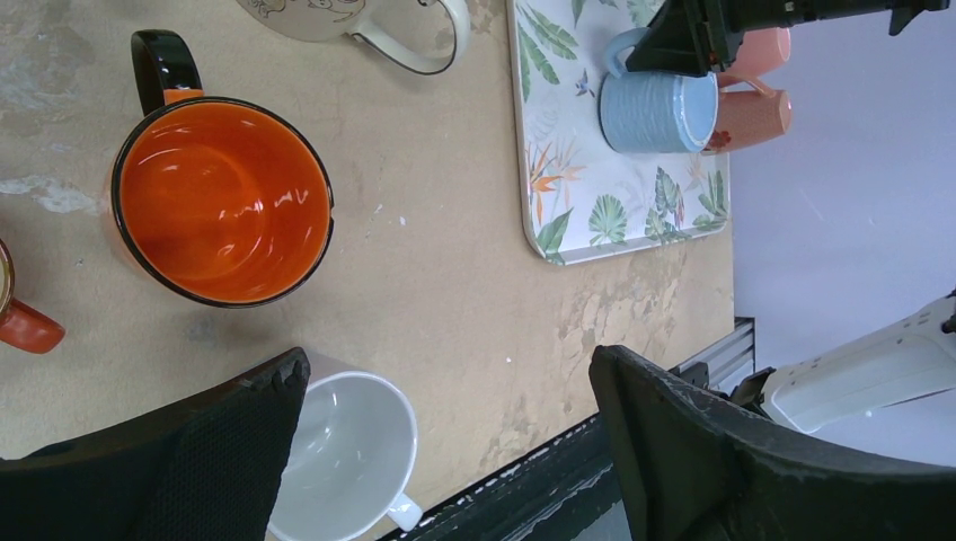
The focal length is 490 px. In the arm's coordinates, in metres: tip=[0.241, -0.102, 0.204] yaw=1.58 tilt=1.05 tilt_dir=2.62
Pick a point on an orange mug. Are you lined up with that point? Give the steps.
Orange mug: at (220, 188)
Spot straight below the gripper: (256, 318)
Gap right in the image ≈ -0.024 m
Gap up in the image ≈ 0.074 m
Image right, in the arm's axes = (cos(yaw), sin(yaw)) = (cos(1.58), sin(1.58)) = (-0.009, 1.000)
Image up, in the arm's axes = (-sin(yaw), cos(yaw)) = (-1.000, -0.009)
Move = gap right * image right + gap up * image up = -0.024 * (-0.009, 1.000) + 0.074 * (-1.000, -0.009) = (-0.074, -0.025) m
Target = tip + move = (0.241, -0.102) + (-0.074, -0.025) = (0.167, -0.127) m
Length of the move = sqrt((-0.074)^2 + (-0.025)^2) = 0.078 m
Lined up (within 0.02 m)? 0.078 >= 0.02, so no
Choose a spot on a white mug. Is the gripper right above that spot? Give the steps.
White mug: at (346, 473)
Spot straight below the gripper: (256, 318)
Gap right in the image ≈ 0.038 m
Gap up in the image ≈ -0.092 m
Image right, in the arm's axes = (cos(yaw), sin(yaw)) = (cos(1.58), sin(1.58)) = (-0.009, 1.000)
Image up, in the arm's axes = (-sin(yaw), cos(yaw)) = (-1.000, -0.009)
Move = gap right * image right + gap up * image up = 0.038 * (-0.009, 1.000) + (-0.092) * (-1.000, -0.009) = (0.092, 0.039) m
Target = tip + move = (0.241, -0.102) + (0.092, 0.039) = (0.333, -0.063) m
Length of the move = sqrt(0.092^2 + 0.039^2) = 0.100 m
Lined up (within 0.02 m)? 0.100 >= 0.02, so no
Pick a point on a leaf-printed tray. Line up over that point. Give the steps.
Leaf-printed tray: at (612, 203)
Spot straight below the gripper: (256, 318)
Gap right in the image ≈ 0.367 m
Gap up in the image ≈ 0.110 m
Image right, in the arm's axes = (cos(yaw), sin(yaw)) = (cos(1.58), sin(1.58)) = (-0.009, 1.000)
Image up, in the arm's axes = (-sin(yaw), cos(yaw)) = (-1.000, -0.009)
Move = gap right * image right + gap up * image up = 0.367 * (-0.009, 1.000) + 0.110 * (-1.000, -0.009) = (-0.113, 0.366) m
Target = tip + move = (0.241, -0.102) + (-0.113, 0.366) = (0.128, 0.264) m
Length of the move = sqrt((-0.113)^2 + 0.366^2) = 0.383 m
Lined up already (within 0.02 m)? 0.383 >= 0.02, so no
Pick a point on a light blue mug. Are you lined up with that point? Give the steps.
Light blue mug: at (655, 104)
Spot straight below the gripper: (256, 318)
Gap right in the image ≈ 0.329 m
Gap up in the image ≈ 0.191 m
Image right, in the arm's axes = (cos(yaw), sin(yaw)) = (cos(1.58), sin(1.58)) = (-0.009, 1.000)
Image up, in the arm's axes = (-sin(yaw), cos(yaw)) = (-1.000, -0.009)
Move = gap right * image right + gap up * image up = 0.329 * (-0.009, 1.000) + 0.191 * (-1.000, -0.009) = (-0.194, 0.327) m
Target = tip + move = (0.241, -0.102) + (-0.194, 0.327) = (0.047, 0.225) m
Length of the move = sqrt((-0.194)^2 + 0.327^2) = 0.380 m
Lined up (within 0.02 m)? 0.380 >= 0.02, so no
